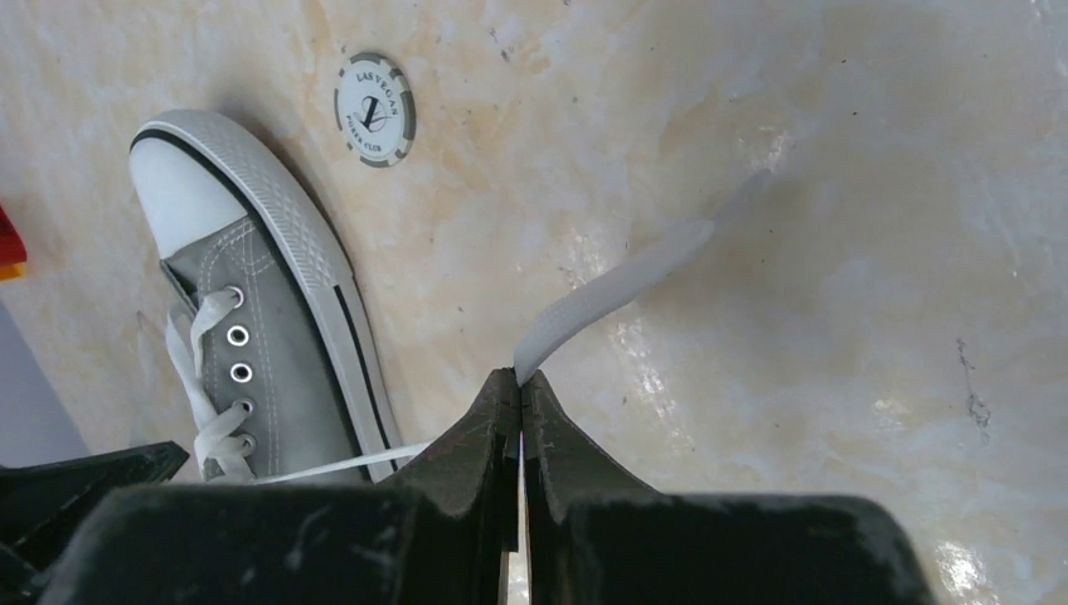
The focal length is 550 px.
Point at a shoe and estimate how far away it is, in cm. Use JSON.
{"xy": [280, 374], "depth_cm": 23.0}
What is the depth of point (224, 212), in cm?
21.6
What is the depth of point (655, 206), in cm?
15.5
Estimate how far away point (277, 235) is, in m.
0.218
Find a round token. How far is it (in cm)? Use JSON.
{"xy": [372, 93], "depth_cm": 19.5}
